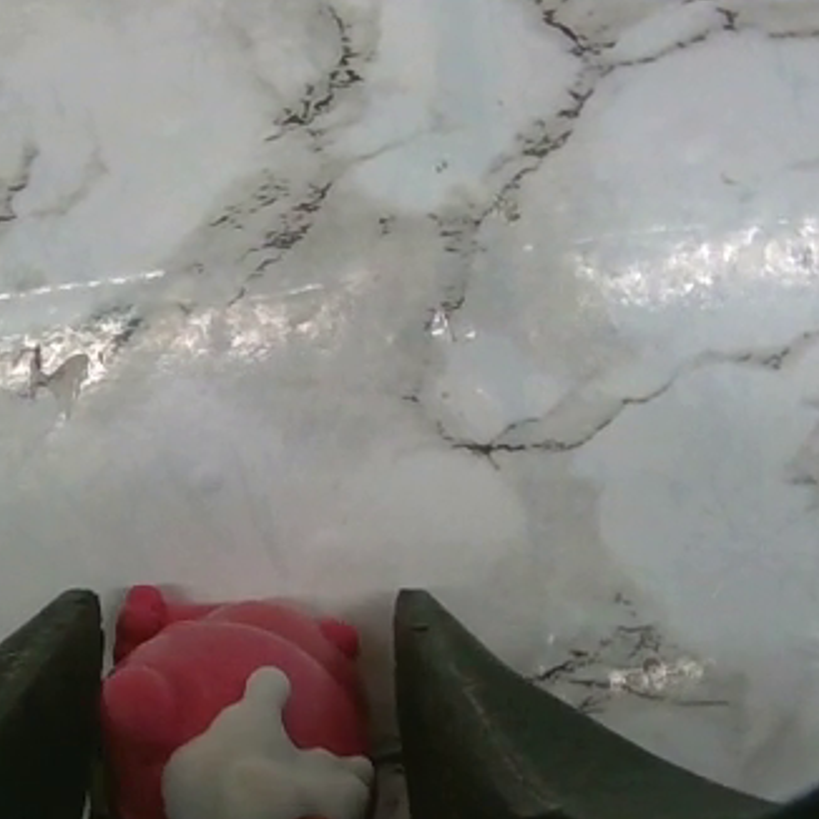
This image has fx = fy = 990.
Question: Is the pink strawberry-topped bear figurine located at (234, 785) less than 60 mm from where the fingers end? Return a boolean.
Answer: True

